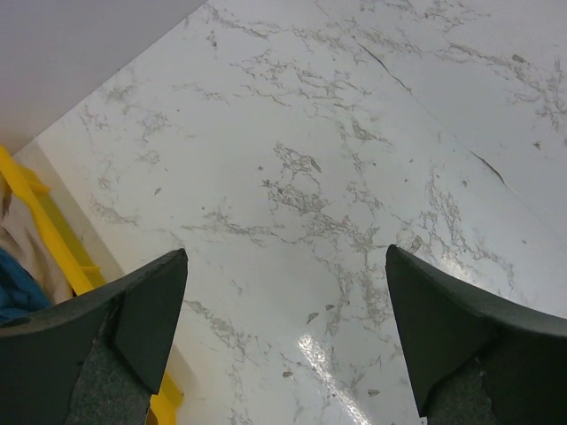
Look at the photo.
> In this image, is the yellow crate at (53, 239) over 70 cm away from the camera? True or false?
false
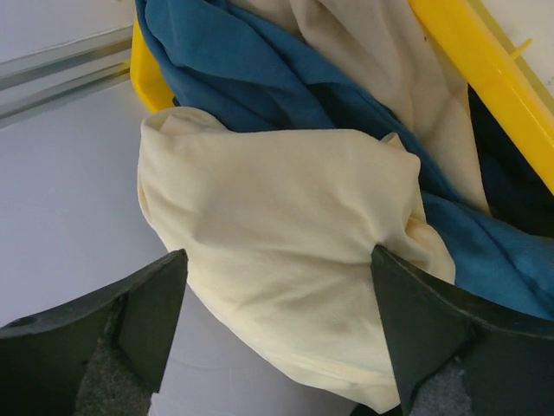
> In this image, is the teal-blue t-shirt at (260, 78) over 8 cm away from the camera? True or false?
true
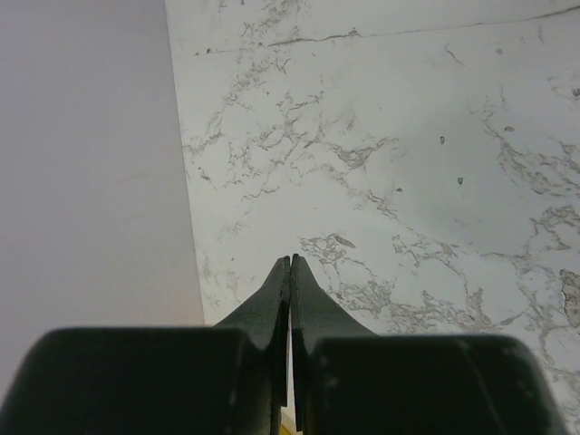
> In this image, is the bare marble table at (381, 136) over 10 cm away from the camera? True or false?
true
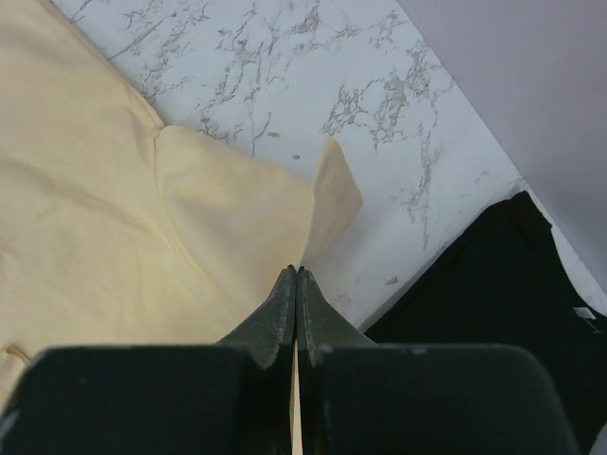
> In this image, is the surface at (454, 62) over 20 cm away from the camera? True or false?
true
